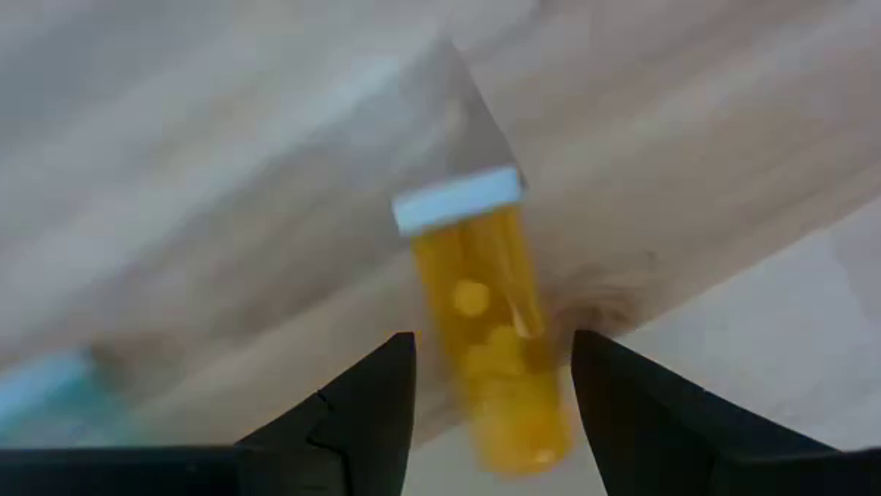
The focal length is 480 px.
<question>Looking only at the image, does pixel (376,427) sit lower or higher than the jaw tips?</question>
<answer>lower</answer>
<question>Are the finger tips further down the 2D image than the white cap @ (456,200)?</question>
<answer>yep</answer>
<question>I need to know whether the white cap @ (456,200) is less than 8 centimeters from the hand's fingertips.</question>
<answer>yep</answer>
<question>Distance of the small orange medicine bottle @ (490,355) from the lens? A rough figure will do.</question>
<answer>11 centimeters</answer>
